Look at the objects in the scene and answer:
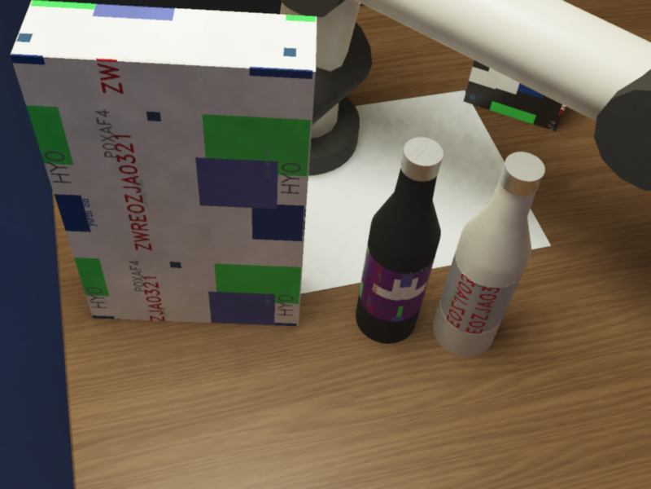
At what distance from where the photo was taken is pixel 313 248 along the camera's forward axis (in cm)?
82.1

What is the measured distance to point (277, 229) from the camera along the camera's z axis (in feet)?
2.12

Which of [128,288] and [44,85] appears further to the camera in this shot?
[128,288]

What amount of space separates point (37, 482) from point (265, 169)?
4.088ft

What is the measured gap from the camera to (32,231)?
1.97m

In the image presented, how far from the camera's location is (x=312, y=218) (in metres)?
0.85

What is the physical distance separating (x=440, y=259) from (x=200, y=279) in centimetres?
26.1

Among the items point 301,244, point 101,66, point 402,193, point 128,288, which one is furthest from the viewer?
point 128,288

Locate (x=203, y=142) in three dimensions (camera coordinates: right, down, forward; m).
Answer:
(-0.087, -0.073, 0.567)

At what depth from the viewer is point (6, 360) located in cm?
174.3

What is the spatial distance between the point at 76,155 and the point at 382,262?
259 millimetres

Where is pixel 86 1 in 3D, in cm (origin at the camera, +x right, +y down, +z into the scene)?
(-35.5, -36.1, 117.6)

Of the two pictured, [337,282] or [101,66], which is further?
[337,282]

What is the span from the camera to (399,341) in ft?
2.49

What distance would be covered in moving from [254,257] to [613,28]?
0.35 m

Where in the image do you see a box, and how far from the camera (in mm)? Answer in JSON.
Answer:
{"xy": [176, 155], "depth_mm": 577}

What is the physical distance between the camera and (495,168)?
0.91 metres

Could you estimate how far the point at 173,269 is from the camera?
689 mm
